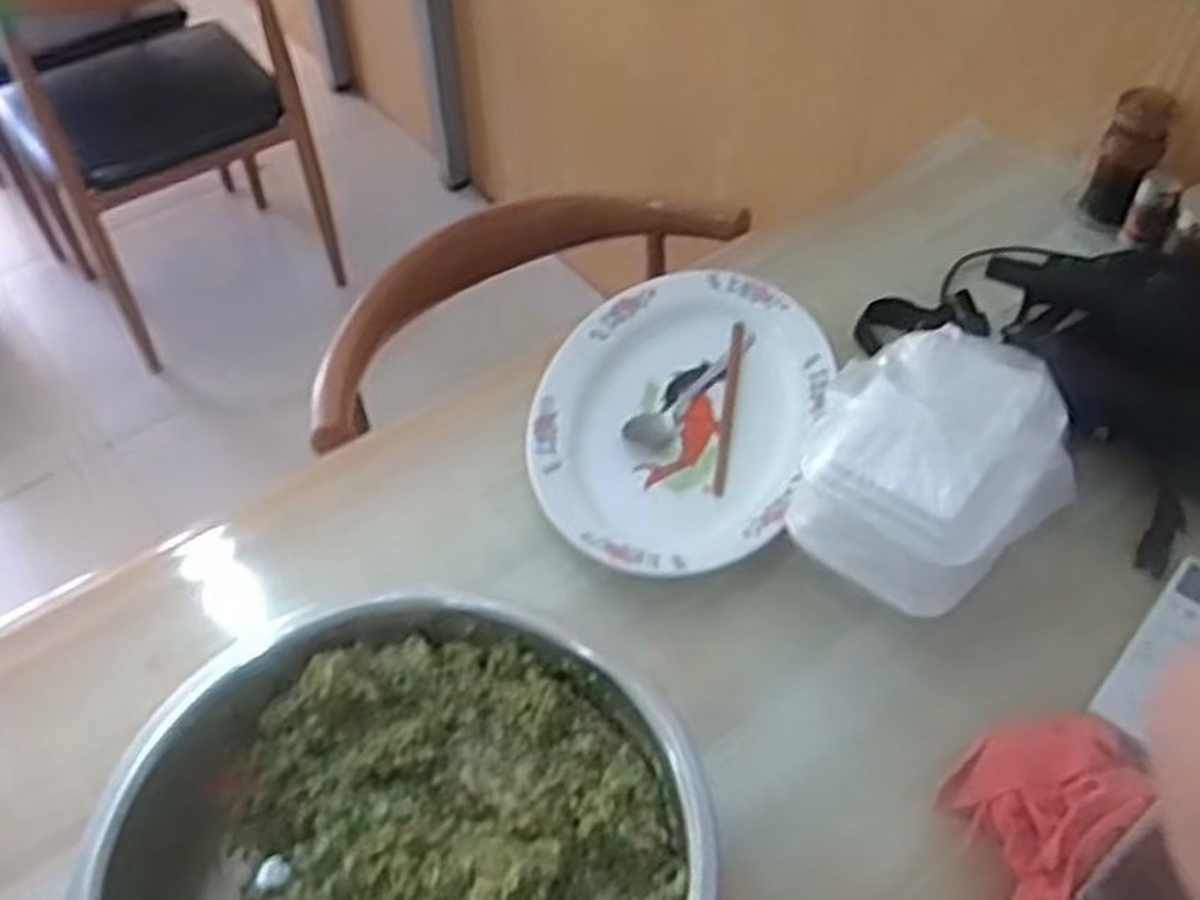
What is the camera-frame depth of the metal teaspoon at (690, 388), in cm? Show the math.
Edges: (625, 444), (746, 332)
Physical span parallel to the image plane: about 15.1 cm
Apparent span = sqrt((746 - 625)^2 + (444 - 332)^2) = 165 px
Focal length: about 1080 px
Distance = focal length * physical span / apparent span = 1080 * 15.1 / 165 = 98.8 cm
